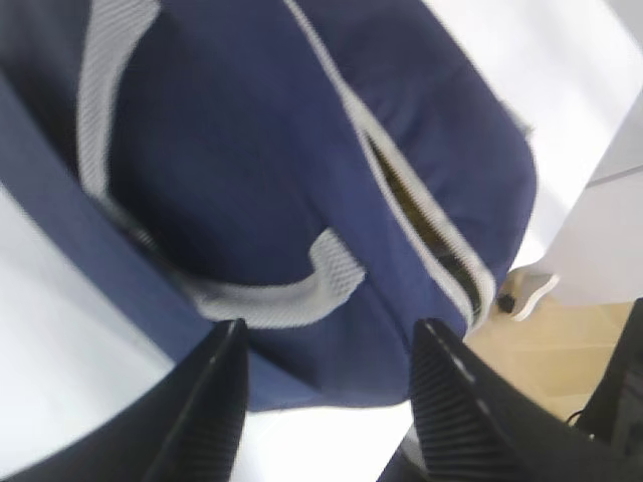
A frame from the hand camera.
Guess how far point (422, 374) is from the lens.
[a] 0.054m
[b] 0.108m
[b] 0.108m
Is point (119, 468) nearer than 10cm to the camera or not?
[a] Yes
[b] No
[a] Yes
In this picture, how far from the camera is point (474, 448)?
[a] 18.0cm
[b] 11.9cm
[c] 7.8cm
[c] 7.8cm
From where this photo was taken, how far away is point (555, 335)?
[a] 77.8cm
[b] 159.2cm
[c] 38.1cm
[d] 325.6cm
[b] 159.2cm
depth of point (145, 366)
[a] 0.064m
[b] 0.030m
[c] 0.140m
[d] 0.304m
[d] 0.304m
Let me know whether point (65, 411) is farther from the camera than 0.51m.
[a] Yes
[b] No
[b] No
